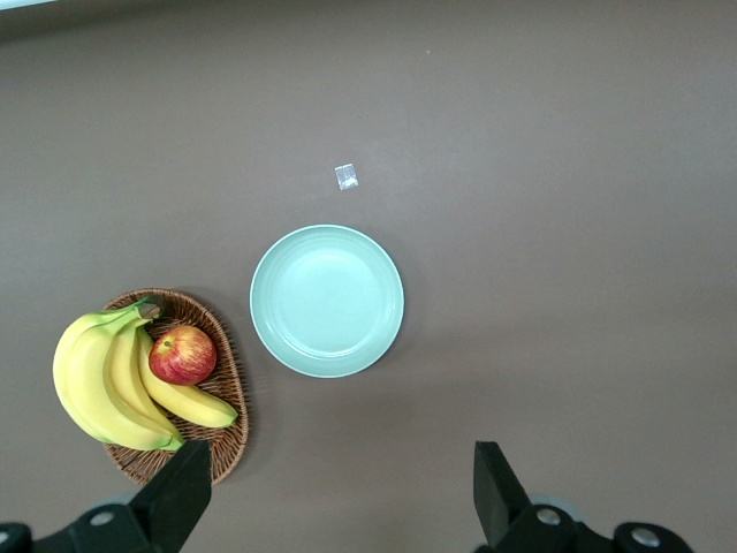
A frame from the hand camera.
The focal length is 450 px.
Someone who gets it wrong says the red-yellow apple is on which side of the gripper in the camera view, right or left? Answer: Right.
Would turning the camera right swing it away from or toward the red-yellow apple? Answer: Away from.
